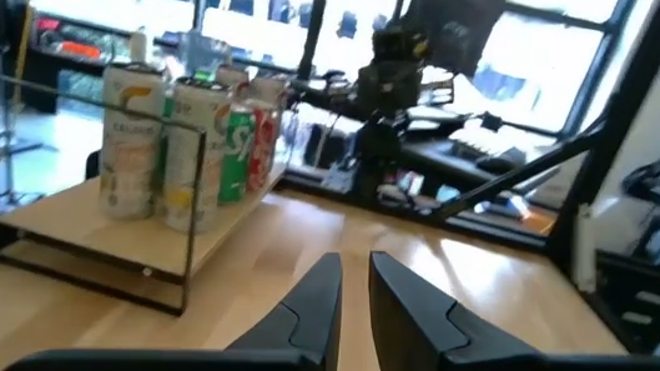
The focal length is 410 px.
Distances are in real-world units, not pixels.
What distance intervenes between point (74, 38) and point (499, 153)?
2750mm

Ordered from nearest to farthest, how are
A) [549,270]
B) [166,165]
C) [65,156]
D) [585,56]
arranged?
1. [166,165]
2. [549,270]
3. [65,156]
4. [585,56]

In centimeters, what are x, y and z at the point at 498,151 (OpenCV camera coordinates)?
(47.6, -9.4, 116.5)

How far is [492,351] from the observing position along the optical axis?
0.187 ft

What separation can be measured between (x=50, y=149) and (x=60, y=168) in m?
0.41

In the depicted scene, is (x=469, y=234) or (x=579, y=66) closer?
(x=469, y=234)

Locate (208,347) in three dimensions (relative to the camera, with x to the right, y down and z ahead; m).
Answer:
(-0.104, 0.140, 0.338)

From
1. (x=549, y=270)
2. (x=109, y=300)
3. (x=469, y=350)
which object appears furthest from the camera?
(x=549, y=270)

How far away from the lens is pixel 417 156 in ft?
3.38

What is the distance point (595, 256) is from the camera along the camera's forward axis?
2.426ft

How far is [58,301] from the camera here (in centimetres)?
34.5

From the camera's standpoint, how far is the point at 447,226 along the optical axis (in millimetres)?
743

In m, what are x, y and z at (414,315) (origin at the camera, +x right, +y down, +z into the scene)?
(0.015, 0.022, 0.069)

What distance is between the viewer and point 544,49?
3162 millimetres

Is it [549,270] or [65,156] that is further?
[65,156]

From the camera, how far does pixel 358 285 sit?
49.3 cm

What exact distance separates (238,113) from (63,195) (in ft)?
0.71

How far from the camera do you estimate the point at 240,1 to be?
299.9cm

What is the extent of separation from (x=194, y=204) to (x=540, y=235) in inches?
27.19

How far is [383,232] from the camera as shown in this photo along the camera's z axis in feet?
2.19

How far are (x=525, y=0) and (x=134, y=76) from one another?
3.42 meters

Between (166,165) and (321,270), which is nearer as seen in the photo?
(321,270)

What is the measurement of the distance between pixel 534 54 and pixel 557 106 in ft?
1.50
